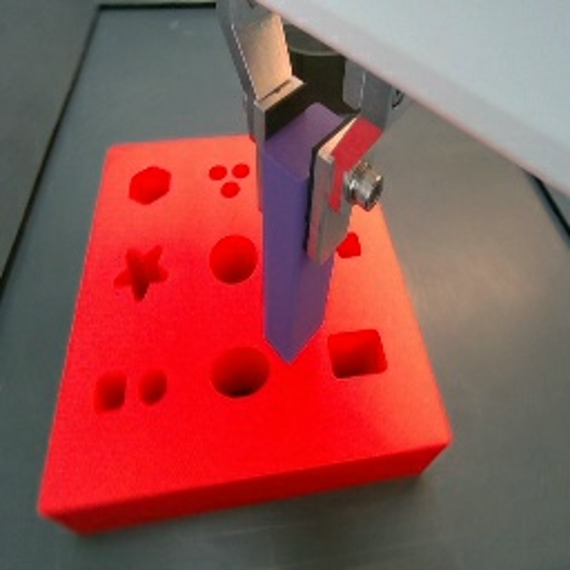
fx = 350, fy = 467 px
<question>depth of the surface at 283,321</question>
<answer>around 0.173 metres</answer>
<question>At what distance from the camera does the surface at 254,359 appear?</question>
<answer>around 0.230 metres</answer>
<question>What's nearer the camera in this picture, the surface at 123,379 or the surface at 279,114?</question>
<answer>the surface at 279,114</answer>
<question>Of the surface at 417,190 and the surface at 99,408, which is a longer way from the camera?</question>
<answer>the surface at 417,190</answer>
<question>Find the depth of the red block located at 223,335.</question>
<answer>around 0.227 metres</answer>
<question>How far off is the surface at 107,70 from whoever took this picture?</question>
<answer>around 0.462 metres</answer>
